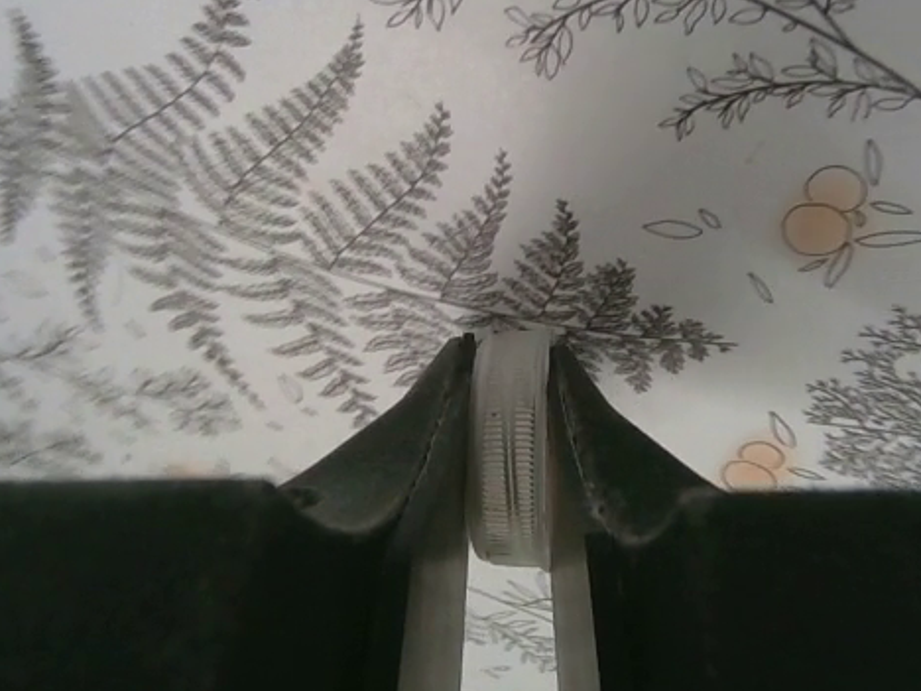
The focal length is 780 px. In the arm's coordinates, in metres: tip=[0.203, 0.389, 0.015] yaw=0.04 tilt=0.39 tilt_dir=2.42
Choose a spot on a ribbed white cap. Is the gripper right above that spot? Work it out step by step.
Ribbed white cap: at (512, 457)
Going straight down, the gripper lands at: (508, 356)
Error right in the image ≈ 0.008 m
Error up in the image ≈ -0.001 m
Image right, in the arm's axes = (cos(yaw), sin(yaw)) = (cos(0.04), sin(0.04)) = (0.999, 0.040)
Image up, in the arm's axes = (-sin(yaw), cos(yaw)) = (-0.040, 0.999)
Move = error right × image right + error up × image up = 0.008 × (0.999, 0.040) + (-0.001) × (-0.040, 0.999) = (0.008, -0.001) m
New position = tip + move = (0.203, 0.389) + (0.008, -0.001) = (0.211, 0.388) m
Length of the move = √(0.008² + (-0.001)²) = 0.008 m
Lined up (within 0.02 m)? 0.008 < 0.02, so yes
